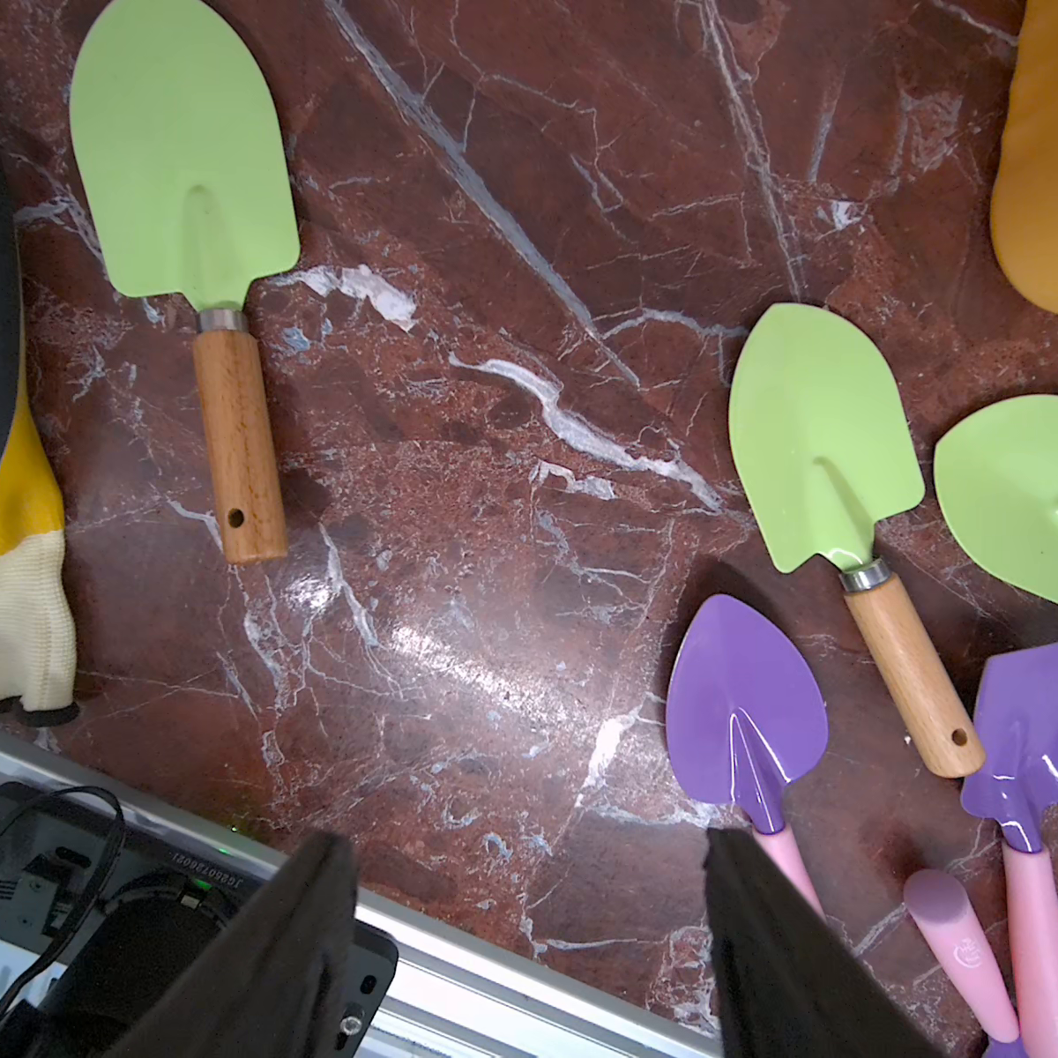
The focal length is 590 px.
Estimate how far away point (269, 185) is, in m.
0.219
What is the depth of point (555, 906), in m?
0.289
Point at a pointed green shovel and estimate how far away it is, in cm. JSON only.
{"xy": [174, 119], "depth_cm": 21.5}
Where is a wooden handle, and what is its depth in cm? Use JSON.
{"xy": [227, 350], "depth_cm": 21.5}
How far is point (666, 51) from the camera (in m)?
0.218
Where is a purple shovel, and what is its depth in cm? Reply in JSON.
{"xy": [744, 703], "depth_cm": 26.0}
